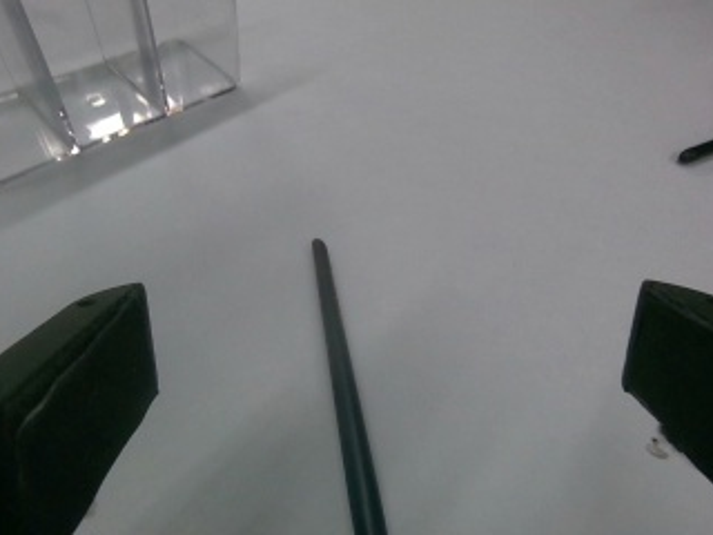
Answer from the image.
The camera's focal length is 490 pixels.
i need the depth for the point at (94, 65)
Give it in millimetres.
175
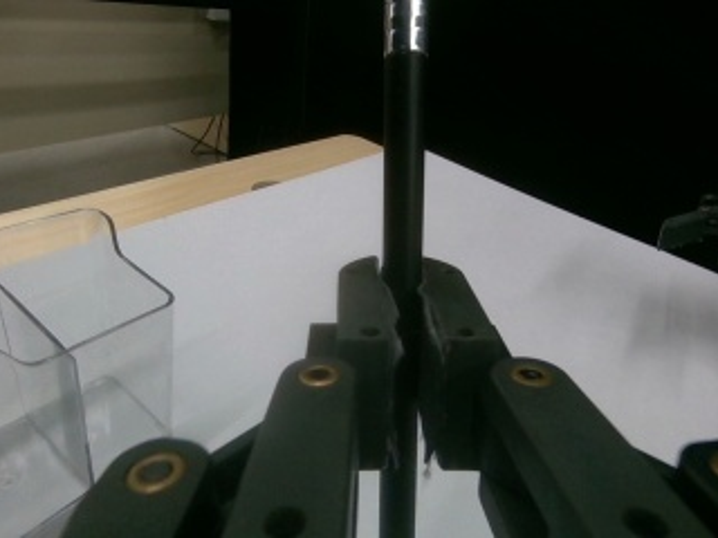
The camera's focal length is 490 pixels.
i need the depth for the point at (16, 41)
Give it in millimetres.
1226
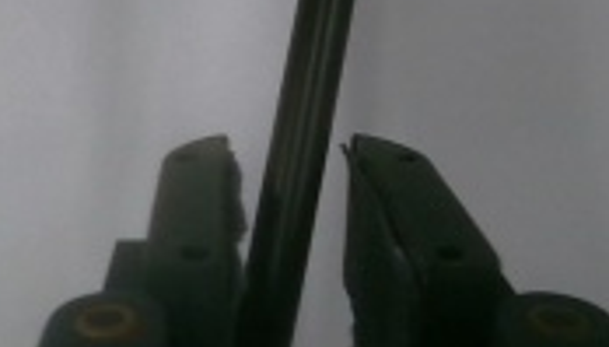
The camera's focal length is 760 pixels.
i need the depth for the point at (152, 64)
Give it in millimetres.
152
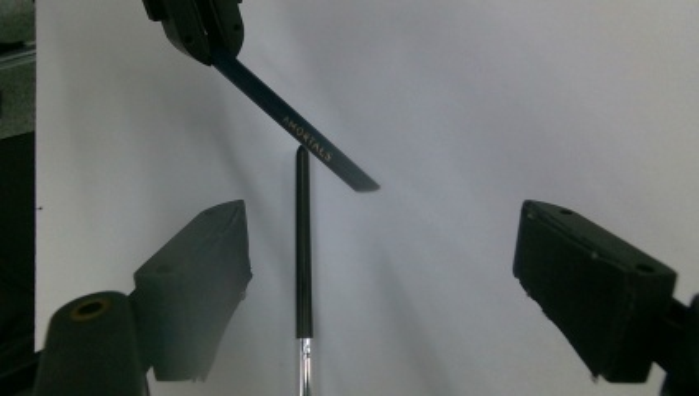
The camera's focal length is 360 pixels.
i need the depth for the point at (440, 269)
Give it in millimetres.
180
